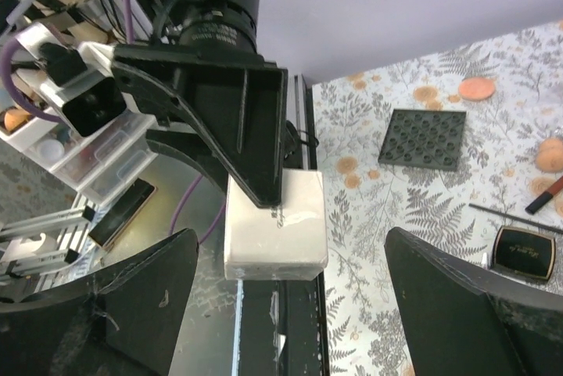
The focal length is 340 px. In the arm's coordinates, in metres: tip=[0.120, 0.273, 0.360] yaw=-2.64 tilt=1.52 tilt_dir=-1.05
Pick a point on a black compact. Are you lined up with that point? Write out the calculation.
Black compact: pixel (523, 248)
Where the gripper would land if lowered vertically: (314, 267)
Error right in the picture ≈ 0.200 m
Error up in the picture ≈ 0.126 m
Picture right, in the arm's axes = (cos(yaw), sin(yaw)) = (cos(-2.64), sin(-2.64)) = (-0.877, -0.481)
Picture up, in the arm's axes = (-sin(yaw), cos(yaw)) = (0.481, -0.877)
Move = error right × picture right + error up × picture up = 0.200 × (-0.877, -0.481) + 0.126 × (0.481, -0.877) = (-0.115, -0.207) m
Goal = tip + move = (0.120, 0.273) + (-0.115, -0.207) = (0.005, 0.066) m
Length of the move = √((-0.115)² + (-0.207)²) = 0.237 m
Lined up (within 0.02 m)? 0.237 ≥ 0.02, so no
